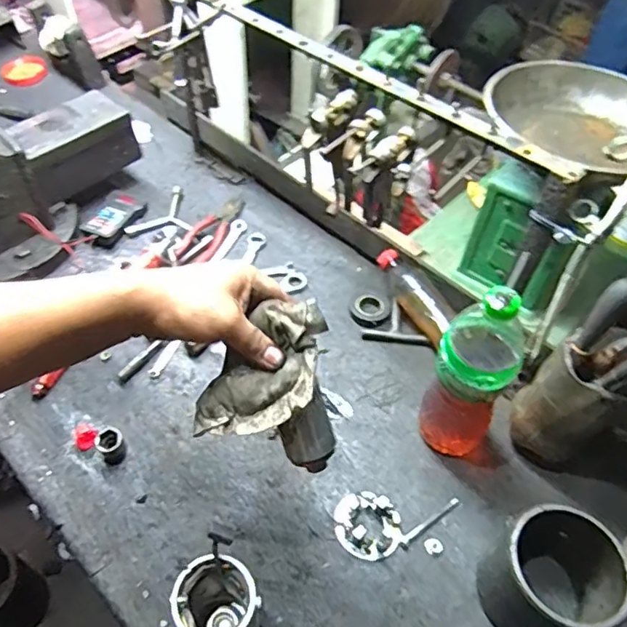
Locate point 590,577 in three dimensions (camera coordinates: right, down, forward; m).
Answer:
(0.282, 0.269, 0.606)

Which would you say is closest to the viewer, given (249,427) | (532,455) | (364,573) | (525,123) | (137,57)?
(249,427)

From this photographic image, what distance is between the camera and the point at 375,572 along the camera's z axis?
0.63 m

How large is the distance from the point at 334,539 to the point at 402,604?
0.10 m

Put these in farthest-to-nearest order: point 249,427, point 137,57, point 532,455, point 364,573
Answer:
point 137,57, point 532,455, point 364,573, point 249,427

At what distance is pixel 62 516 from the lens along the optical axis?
65.7 centimetres

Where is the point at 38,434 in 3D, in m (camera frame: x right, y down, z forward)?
(-0.362, 0.159, 0.720)

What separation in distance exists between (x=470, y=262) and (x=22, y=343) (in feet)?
2.28

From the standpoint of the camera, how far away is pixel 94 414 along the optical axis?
2.453 feet

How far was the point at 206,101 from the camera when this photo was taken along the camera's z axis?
2.929 ft

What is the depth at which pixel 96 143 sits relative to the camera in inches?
35.00

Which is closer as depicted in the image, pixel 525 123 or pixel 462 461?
pixel 462 461

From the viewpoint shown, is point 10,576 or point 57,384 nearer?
point 57,384

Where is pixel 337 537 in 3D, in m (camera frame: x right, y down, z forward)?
(0.027, 0.254, 0.652)

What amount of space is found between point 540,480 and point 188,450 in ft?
1.42

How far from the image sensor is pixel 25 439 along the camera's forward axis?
71.4cm

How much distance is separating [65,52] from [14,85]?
0.14m

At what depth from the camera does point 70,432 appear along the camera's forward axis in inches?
28.75

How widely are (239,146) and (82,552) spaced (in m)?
0.74

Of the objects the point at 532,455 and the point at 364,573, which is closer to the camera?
the point at 364,573

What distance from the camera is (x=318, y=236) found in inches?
37.63

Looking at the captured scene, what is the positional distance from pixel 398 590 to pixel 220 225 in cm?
60.8

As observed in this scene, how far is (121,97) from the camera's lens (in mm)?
1203
